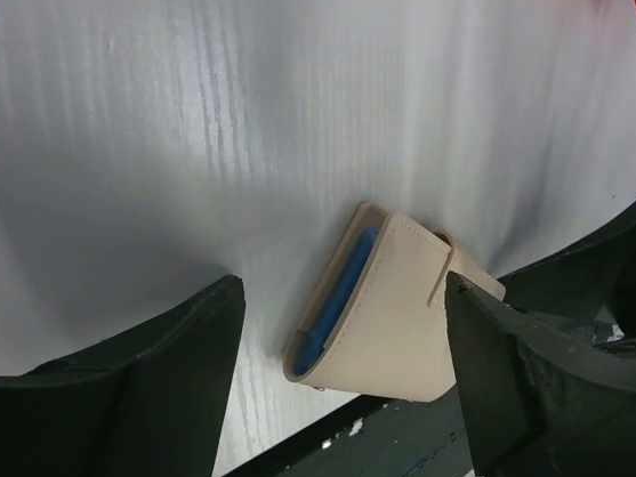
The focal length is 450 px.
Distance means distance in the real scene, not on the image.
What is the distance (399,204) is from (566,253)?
11.3cm

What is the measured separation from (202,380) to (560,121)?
247 millimetres

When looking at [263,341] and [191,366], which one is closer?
[191,366]

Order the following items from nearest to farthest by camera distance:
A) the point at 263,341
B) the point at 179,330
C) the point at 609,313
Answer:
the point at 179,330
the point at 263,341
the point at 609,313

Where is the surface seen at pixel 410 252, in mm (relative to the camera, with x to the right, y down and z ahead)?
(37, 6, 176)

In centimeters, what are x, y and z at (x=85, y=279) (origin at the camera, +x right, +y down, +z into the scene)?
(-6.3, 1.1, 12.3)

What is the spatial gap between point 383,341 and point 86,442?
0.137 m

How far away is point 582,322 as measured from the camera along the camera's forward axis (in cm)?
25.2

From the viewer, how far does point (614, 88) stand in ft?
0.934

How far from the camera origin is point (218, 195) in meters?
0.138

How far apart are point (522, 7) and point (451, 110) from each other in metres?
0.063

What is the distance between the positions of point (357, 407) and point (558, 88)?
20.6 centimetres

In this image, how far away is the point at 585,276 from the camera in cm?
23.9

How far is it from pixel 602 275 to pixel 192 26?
0.237 m

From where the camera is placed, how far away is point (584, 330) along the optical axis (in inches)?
9.98

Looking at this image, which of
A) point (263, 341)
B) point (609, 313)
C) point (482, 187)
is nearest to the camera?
point (263, 341)

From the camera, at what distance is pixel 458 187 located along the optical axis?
213 mm

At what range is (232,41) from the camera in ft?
0.409

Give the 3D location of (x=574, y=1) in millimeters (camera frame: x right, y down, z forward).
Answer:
(135, -124, 223)

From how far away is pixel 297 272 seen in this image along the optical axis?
0.168 metres

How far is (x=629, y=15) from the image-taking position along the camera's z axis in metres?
0.265

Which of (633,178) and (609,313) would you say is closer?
(609,313)

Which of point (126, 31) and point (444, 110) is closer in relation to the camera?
point (126, 31)
